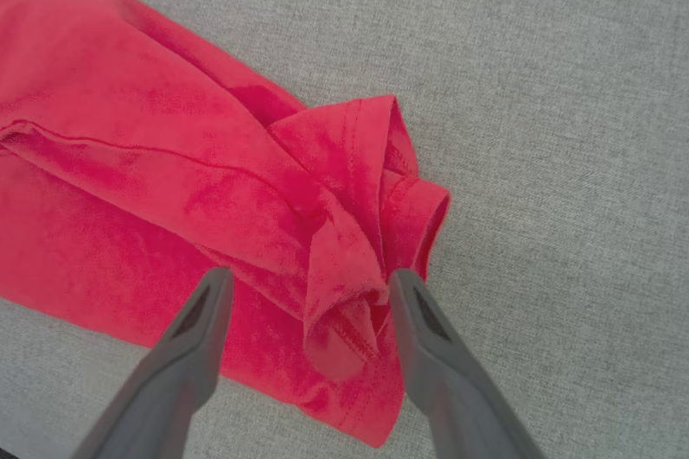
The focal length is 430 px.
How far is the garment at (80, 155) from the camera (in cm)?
20.0
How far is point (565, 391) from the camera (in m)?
0.16
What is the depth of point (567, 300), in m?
0.16
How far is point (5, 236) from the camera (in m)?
0.20
